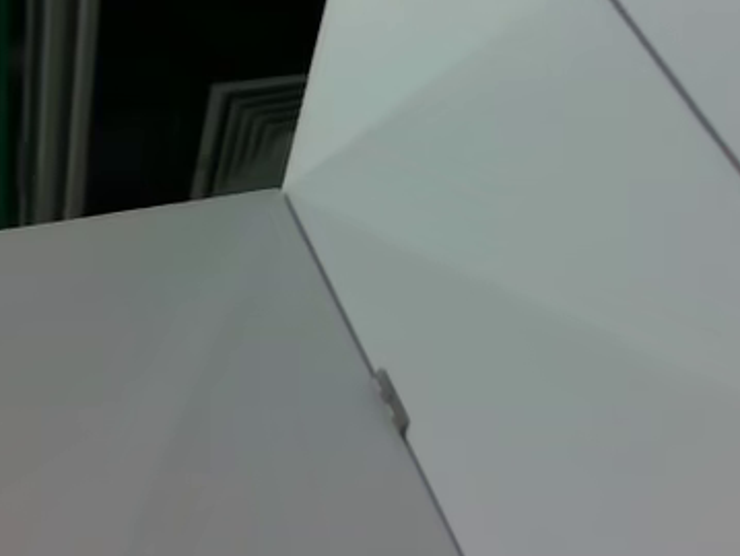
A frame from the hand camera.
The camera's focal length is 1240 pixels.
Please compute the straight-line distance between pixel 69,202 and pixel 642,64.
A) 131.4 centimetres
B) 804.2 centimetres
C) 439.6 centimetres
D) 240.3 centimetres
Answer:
D)
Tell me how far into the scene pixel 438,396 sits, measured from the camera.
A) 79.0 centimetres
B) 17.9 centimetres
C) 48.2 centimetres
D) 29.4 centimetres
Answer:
A)
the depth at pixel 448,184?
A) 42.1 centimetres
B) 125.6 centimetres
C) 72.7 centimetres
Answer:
C)
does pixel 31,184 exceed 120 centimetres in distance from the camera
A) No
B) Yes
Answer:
B)
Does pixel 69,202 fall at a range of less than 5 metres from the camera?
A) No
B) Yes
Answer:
B)
